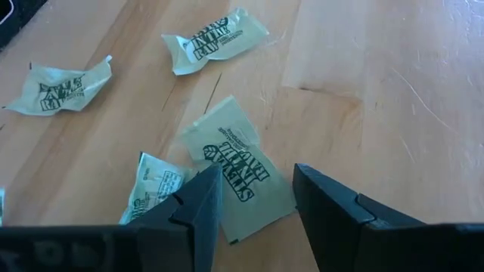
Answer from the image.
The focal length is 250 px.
1. In the wrist camera, up or down from the end effector centerline, how far is the flat packet at x=226, y=147? Answer in inches. Return JSON. Count down as positive.
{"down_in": -0.4}
2. The flat packet at x=226, y=147 is to the right of the end effector, true? Return JSON.
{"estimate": false}
3. How far must the end effector move forward until its tips are level with the flat packet at x=226, y=147? Answer in inches. Return JSON.
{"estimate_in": 0.3}
